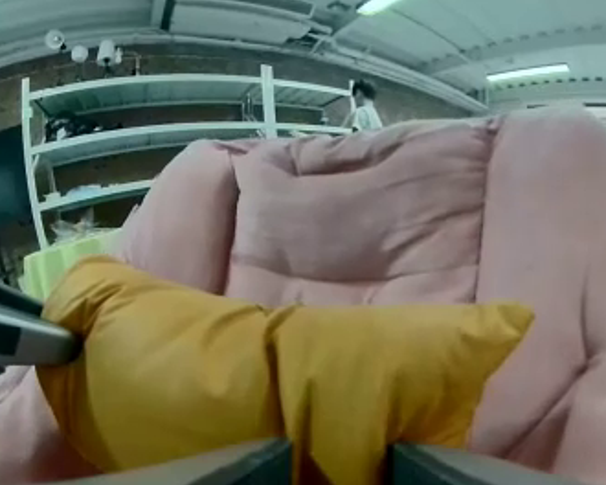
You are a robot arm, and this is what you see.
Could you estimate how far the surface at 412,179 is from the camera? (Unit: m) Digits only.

0.30

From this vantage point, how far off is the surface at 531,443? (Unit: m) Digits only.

0.12

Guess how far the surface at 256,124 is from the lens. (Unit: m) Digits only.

2.47

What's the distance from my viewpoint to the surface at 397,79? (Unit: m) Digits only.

3.79

